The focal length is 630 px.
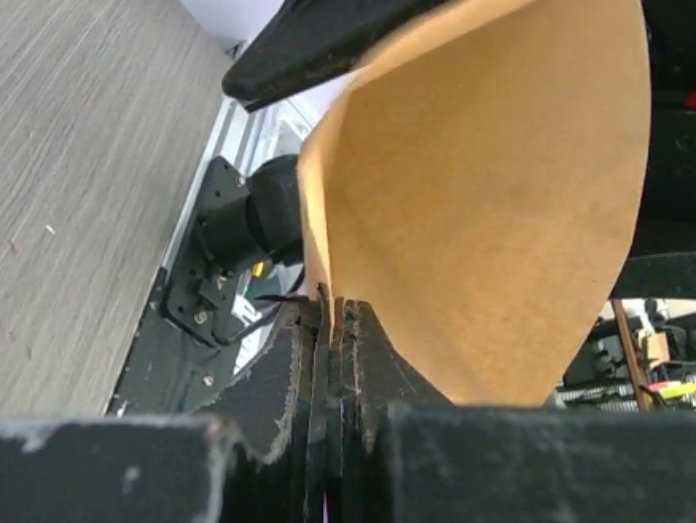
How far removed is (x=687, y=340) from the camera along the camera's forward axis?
10.988 feet

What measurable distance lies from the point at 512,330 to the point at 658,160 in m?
0.074

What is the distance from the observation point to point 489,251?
0.499ft

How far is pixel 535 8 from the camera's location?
0.132 meters

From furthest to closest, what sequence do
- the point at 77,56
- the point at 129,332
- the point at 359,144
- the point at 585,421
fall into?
the point at 77,56, the point at 129,332, the point at 359,144, the point at 585,421

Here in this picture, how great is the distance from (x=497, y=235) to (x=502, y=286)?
0.012 meters

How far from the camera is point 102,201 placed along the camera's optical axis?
501 millimetres

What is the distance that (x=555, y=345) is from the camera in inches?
5.88

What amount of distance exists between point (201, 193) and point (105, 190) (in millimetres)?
112

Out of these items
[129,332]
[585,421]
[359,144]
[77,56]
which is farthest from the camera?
[77,56]

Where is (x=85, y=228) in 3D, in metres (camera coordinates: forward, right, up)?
(0.479, -0.203, 0.025)

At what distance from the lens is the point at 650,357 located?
9.772ft

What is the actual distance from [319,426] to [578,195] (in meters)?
0.098

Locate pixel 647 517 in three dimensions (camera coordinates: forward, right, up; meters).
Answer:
(0.031, 0.015, -0.013)

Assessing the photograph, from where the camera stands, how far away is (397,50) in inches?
5.20

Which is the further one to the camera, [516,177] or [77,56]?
[77,56]

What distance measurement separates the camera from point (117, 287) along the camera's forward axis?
48.7 centimetres

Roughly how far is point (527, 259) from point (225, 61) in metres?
0.647

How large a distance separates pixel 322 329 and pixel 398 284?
0.041 metres

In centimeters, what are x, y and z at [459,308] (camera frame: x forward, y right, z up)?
(15.3, 2.7, -1.1)

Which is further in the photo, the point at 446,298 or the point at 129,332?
the point at 129,332

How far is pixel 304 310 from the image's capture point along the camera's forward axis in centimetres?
12.6

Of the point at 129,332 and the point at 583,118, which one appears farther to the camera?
the point at 129,332
